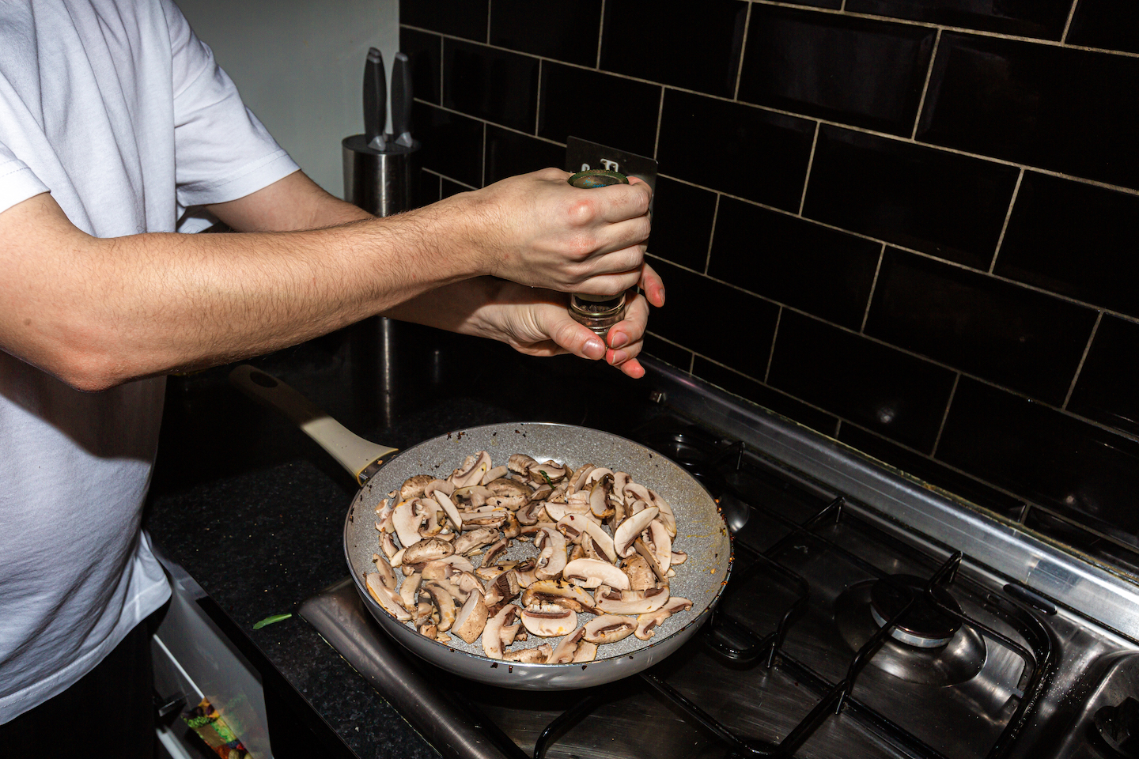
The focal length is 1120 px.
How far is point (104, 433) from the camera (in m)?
0.811
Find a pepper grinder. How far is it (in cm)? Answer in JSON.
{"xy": [597, 303], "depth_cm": 85.0}
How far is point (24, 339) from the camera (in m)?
0.647
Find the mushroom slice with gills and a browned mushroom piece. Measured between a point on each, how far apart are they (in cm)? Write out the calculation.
Mushroom slice with gills: at (557, 595), depth ≈ 81.2 cm
Browned mushroom piece: at (630, 600), depth ≈ 80.1 cm
Difference across the image ≈ 5.2 cm
Depth difference = 81.2 - 80.1 = 1.1 cm
Total distance = √(difference across the image² + depth difference²) = √(5.2² + 1.1²) = 5.3 cm
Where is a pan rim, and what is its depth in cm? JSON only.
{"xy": [512, 663], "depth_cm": 70.0}
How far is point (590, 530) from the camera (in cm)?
85.7
